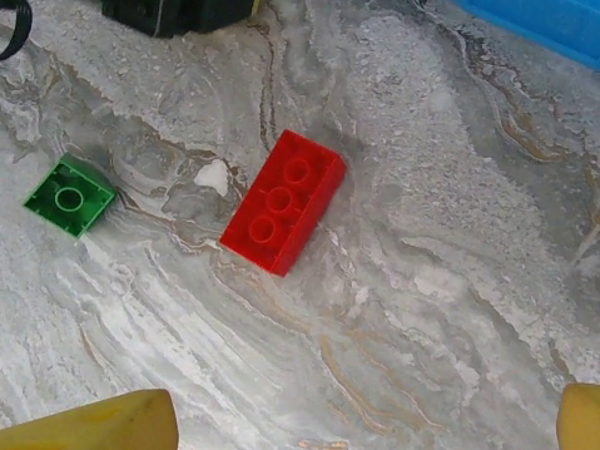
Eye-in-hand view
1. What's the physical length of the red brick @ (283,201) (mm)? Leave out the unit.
64
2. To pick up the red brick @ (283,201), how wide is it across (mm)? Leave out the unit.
36
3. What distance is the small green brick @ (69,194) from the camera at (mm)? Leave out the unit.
262
